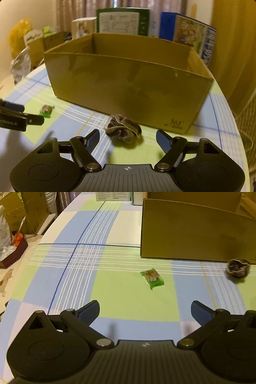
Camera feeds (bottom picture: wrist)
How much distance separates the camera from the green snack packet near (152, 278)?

~247 millimetres

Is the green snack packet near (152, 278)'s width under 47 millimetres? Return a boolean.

True

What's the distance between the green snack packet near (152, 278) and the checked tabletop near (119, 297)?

~65 millimetres

